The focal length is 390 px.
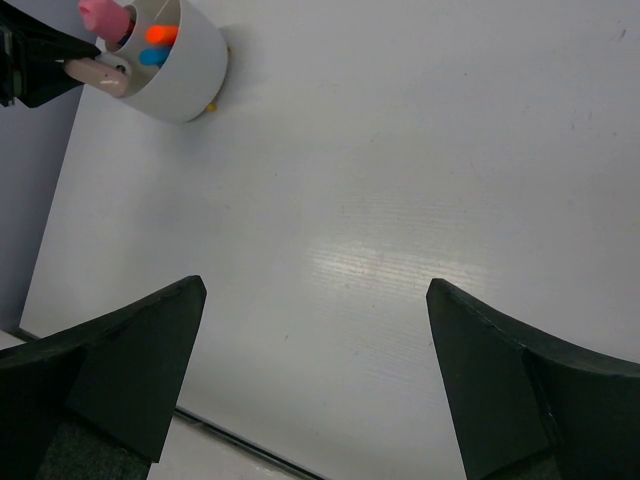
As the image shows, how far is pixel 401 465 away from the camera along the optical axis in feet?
1.041

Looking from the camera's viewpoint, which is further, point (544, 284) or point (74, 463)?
point (544, 284)

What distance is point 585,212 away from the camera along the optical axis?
0.288m

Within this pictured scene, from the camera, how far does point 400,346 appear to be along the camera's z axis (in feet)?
1.103

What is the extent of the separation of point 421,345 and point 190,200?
1.124 ft

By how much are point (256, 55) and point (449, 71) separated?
0.848 feet

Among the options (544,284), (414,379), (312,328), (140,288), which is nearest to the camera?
(544,284)

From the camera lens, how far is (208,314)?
454mm

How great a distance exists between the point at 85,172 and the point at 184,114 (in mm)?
278

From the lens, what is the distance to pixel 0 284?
675mm

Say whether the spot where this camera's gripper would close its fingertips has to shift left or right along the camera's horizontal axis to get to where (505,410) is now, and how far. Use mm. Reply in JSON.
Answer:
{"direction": "right", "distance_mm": 44}

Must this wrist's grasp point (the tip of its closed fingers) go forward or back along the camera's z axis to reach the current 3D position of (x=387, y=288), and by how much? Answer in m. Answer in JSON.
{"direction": "forward", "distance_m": 0.203}

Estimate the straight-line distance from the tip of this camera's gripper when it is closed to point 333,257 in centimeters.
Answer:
23.8

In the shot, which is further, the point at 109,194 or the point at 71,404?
the point at 109,194

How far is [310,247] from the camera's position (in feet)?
1.319

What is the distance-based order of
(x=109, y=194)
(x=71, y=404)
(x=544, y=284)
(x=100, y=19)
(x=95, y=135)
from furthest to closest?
(x=95, y=135)
(x=109, y=194)
(x=100, y=19)
(x=544, y=284)
(x=71, y=404)

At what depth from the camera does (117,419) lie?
0.301 feet

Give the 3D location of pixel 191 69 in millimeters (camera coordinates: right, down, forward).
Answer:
(-160, -195, 453)

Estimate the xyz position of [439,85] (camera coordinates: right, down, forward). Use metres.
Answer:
(0.104, -0.142, 0.366)

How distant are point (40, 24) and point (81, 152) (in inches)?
12.99

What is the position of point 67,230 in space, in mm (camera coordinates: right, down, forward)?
(-436, -11, 648)

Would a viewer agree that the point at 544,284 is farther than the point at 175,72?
No

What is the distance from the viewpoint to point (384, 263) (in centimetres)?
35.9

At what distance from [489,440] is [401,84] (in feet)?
1.171

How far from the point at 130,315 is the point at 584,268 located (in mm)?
297

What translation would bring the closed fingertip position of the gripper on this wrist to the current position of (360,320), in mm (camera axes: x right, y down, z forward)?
(35, 57, 210)

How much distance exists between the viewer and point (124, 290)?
541 millimetres
